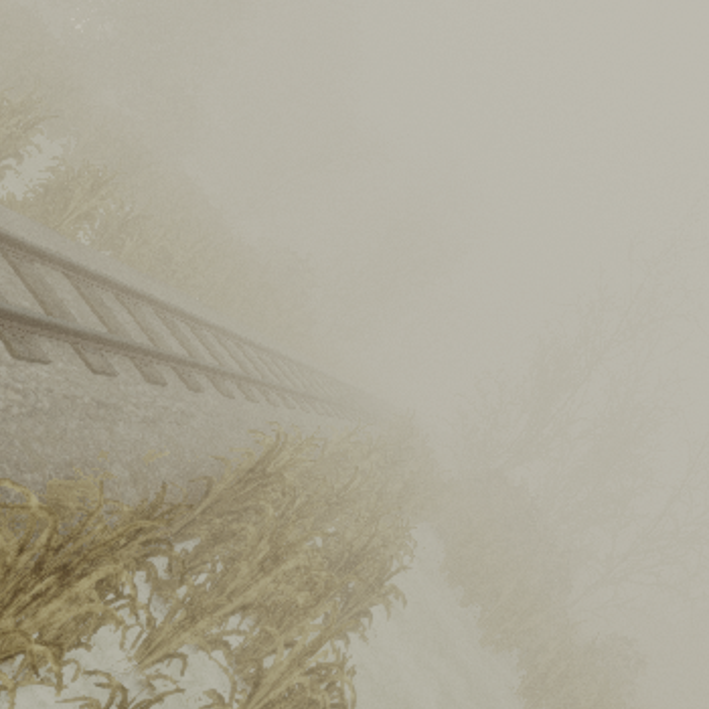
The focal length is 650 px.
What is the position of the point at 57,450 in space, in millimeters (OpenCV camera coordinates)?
(-2628, 832, 6025)

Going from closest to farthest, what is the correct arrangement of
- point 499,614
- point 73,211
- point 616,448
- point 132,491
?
point 132,491
point 73,211
point 499,614
point 616,448

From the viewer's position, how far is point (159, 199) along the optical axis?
2029cm

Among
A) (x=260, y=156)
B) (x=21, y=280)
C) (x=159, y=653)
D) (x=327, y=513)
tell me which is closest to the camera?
(x=159, y=653)

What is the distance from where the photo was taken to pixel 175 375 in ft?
32.1

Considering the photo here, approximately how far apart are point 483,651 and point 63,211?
13.7 m

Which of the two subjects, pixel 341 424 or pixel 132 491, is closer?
pixel 132 491

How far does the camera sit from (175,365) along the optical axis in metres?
9.85

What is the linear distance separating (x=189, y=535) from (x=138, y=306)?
4.36 metres

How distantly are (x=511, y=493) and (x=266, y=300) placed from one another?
543 inches

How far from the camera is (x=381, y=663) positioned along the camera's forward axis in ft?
35.9

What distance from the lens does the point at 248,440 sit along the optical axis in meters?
10.9

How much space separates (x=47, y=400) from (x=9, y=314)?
92 centimetres

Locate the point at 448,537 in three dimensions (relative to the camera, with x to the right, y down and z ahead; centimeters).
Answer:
(341, 647, 2348)

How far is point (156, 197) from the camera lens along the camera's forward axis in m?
21.1

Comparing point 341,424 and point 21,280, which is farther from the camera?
point 341,424

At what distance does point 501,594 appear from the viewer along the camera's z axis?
17168mm

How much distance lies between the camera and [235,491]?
764 centimetres

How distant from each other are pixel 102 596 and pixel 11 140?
9246 millimetres

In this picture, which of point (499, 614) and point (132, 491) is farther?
point (499, 614)

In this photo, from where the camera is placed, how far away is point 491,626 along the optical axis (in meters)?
15.8
